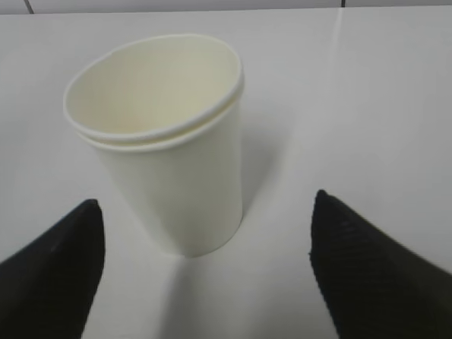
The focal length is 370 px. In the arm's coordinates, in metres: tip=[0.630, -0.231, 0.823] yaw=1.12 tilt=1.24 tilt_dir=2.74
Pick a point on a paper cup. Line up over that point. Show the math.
Paper cup: pixel (165, 145)
Spot straight below the gripper: (225, 305)
Gap right in the picture ≈ -0.013 m
Gap up in the picture ≈ 0.023 m
Picture right, in the arm's axes = (cos(yaw), sin(yaw)) = (cos(1.12), sin(1.12)) = (0.436, 0.900)
Picture up, in the arm's axes = (-sin(yaw), cos(yaw)) = (-0.900, 0.436)
Move = gap right × picture right + gap up × picture up = -0.013 × (0.436, 0.900) + 0.023 × (-0.900, 0.436) = (-0.026, -0.002) m
Goal = tip + move = (0.630, -0.231) + (-0.026, -0.002) = (0.604, -0.233) m
Length of the move = √((-0.026)² + (-0.002)²) = 0.026 m
Lined up to begin with (within 0.02 m)? 0.026 ≥ 0.02, so no
